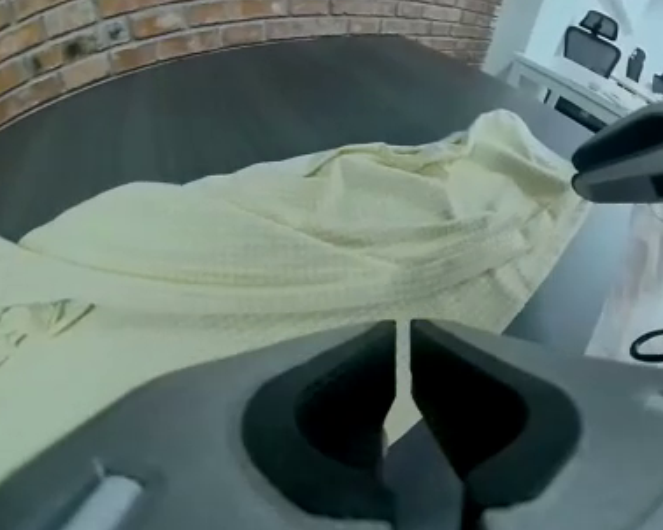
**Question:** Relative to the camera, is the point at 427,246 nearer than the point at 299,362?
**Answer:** no

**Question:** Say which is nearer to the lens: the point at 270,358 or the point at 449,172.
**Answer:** the point at 270,358

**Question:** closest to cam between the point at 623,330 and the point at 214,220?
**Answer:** the point at 214,220

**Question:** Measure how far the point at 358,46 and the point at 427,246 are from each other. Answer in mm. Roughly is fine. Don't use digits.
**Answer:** six hundred twenty-four millimetres

